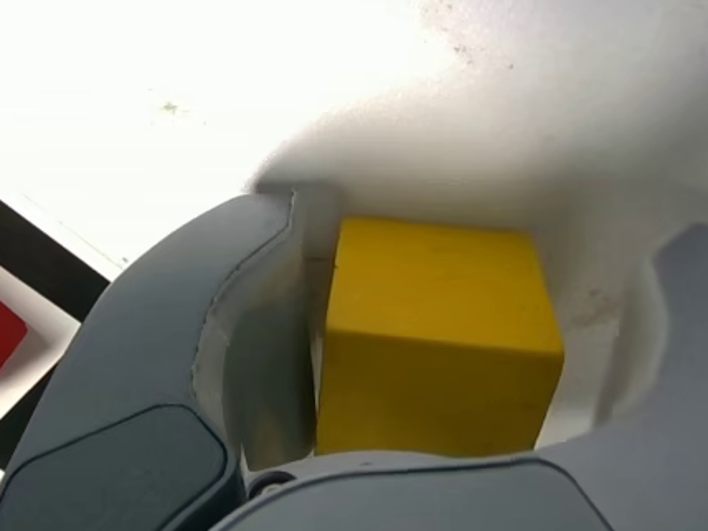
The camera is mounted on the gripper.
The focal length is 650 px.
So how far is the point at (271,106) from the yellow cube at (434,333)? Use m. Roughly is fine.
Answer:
Somewhere around 0.06 meters.
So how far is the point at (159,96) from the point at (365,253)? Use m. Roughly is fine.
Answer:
Somewhere around 0.05 meters.
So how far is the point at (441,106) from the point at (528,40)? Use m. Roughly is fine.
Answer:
Somewhere around 0.02 meters.
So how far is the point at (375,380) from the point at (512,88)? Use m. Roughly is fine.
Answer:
Somewhere around 0.06 meters.
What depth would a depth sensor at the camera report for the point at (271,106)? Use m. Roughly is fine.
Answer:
About 0.13 meters.
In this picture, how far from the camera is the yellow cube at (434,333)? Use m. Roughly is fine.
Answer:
About 0.11 meters from the camera.
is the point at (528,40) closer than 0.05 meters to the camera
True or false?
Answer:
False.
